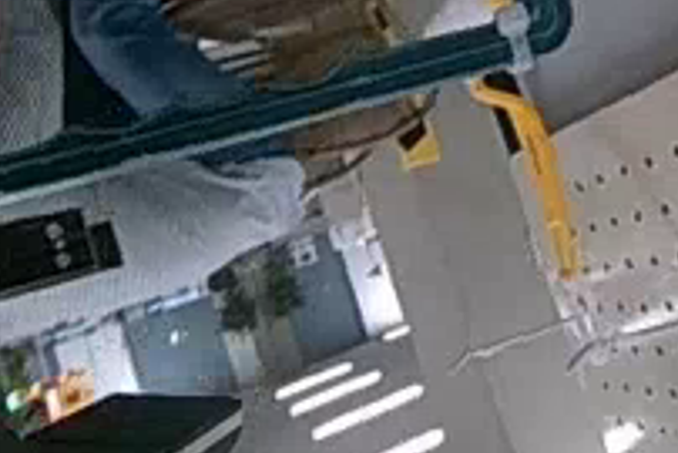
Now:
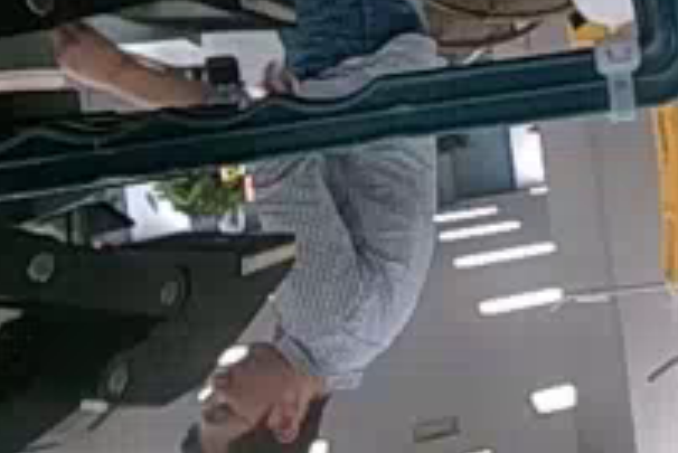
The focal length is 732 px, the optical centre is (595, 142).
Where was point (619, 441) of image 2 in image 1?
out of view
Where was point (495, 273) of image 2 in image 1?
[360, 435]
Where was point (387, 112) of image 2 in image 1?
[349, 83]
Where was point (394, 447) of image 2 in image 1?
out of view
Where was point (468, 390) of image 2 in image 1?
out of view
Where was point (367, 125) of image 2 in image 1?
[335, 95]
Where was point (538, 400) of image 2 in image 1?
out of view
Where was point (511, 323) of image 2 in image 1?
out of view
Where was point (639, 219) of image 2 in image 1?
[507, 326]
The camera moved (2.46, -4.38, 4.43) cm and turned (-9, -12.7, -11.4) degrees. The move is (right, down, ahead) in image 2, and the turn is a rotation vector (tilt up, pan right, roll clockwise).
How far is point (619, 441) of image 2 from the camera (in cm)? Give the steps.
Same point in image 1: out of view, so can't triangulate
Depth by eye ≈ 248.5 cm
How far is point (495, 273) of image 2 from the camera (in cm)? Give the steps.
Same point in image 1: (360, 435)
Lens distortion: small
Without the rotation = (360, 435) rotated by (9, 12.7, 11.4) degrees = (498, 267)
Parallax in y = 267 − 273 = -6 px, too small to triangulate
Depth by eye ≈ 379.5 cm
